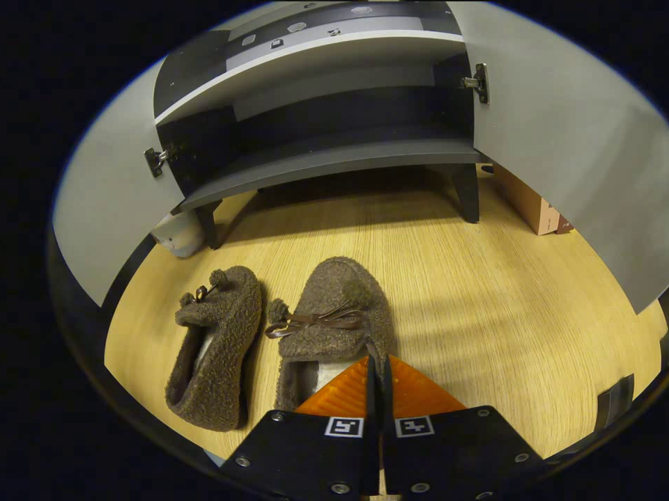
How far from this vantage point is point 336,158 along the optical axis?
264 mm

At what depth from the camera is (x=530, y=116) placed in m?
0.089

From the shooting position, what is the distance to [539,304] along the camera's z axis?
0.167 m

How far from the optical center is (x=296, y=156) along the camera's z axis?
1.074ft

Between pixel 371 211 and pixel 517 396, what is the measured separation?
0.373m

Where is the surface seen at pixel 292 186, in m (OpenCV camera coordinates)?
(-0.115, -0.188, 0.558)

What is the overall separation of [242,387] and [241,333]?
3.13 inches

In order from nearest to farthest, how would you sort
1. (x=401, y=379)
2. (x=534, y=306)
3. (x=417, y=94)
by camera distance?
(x=401, y=379), (x=534, y=306), (x=417, y=94)

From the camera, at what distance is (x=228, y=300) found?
213 mm

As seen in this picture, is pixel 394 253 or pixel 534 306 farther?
pixel 394 253

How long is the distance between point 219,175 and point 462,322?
0.503 metres

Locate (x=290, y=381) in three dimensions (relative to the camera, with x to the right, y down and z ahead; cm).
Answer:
(-3.7, 10.5, 13.2)

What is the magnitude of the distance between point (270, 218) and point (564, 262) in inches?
21.23

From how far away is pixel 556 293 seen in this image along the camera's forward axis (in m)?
0.165

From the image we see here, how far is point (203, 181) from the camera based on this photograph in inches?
15.58

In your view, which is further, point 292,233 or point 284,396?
point 292,233

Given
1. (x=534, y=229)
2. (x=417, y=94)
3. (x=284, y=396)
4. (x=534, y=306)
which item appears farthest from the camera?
(x=417, y=94)

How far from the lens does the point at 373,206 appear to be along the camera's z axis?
1.287 ft

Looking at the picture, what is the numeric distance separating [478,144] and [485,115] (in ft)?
0.161

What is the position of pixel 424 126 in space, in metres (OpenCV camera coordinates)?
(0.166, -0.289, 0.357)

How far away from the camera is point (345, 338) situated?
139mm

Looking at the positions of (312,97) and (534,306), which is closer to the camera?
(534,306)
